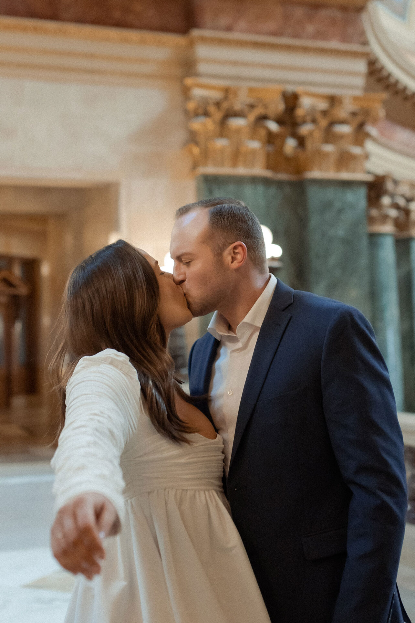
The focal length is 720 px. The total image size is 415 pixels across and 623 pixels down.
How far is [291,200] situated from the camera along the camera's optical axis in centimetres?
844

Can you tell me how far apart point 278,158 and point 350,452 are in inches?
282

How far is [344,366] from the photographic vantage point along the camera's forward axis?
1763 millimetres

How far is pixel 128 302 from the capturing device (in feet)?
6.02

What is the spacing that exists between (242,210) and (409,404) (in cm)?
1058

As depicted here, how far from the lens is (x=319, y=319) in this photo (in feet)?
6.12

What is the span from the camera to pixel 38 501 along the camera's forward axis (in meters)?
6.51

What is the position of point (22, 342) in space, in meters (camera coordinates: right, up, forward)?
(-4.58, -0.75, 17.75)

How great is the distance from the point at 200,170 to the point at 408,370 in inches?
230

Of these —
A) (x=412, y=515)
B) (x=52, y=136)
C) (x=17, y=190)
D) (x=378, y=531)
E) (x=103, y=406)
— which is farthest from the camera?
(x=17, y=190)

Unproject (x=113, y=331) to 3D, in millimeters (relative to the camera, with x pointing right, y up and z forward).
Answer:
(-237, -49, 1810)

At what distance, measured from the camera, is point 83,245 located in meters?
9.85

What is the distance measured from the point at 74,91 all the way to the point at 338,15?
3.24 m

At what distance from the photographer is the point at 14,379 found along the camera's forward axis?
1731 centimetres

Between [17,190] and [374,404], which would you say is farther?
[17,190]

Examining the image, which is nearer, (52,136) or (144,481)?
(144,481)

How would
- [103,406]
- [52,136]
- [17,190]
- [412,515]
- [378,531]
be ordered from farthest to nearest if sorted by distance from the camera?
1. [17,190]
2. [52,136]
3. [412,515]
4. [378,531]
5. [103,406]

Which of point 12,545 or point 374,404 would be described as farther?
point 12,545

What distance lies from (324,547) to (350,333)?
0.54 meters

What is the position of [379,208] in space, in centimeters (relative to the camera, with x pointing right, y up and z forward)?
(271, 163, 1133)

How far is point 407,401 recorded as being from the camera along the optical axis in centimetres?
1196

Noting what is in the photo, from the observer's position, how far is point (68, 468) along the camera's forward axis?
1.11 metres

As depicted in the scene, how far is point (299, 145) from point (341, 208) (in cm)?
91
